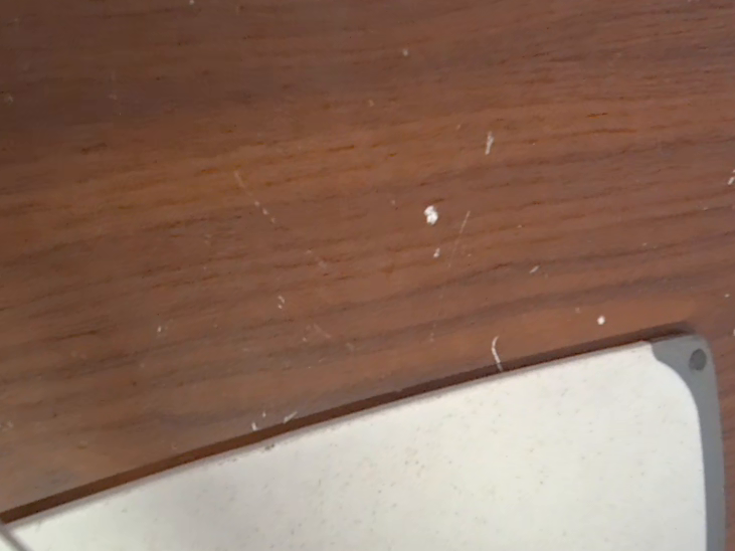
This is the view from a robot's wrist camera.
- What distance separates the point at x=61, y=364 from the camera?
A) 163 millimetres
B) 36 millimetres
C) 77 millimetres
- A
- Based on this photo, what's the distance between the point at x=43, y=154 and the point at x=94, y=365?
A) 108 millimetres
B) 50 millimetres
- B
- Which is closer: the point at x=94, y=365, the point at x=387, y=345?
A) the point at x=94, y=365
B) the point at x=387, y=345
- A
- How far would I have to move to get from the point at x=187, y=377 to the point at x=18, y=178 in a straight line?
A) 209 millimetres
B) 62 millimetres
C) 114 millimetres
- B
